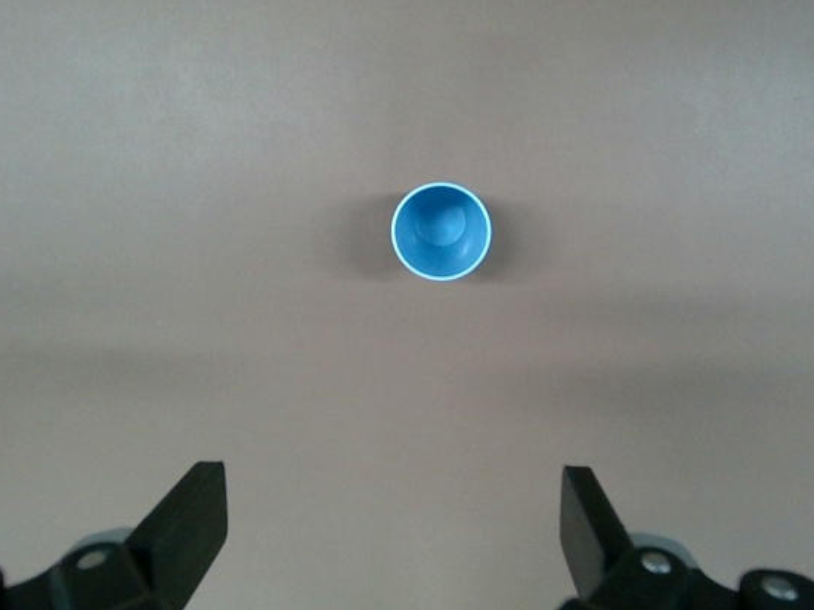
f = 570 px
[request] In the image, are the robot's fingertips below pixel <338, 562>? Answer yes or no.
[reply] No
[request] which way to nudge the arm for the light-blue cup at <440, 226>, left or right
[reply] Right
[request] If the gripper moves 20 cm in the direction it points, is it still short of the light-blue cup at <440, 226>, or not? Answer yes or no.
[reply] Yes
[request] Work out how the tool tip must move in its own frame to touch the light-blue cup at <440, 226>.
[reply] Right 1.9 cm, up 5.5 cm, forward 40.2 cm
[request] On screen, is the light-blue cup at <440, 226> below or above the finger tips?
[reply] Above
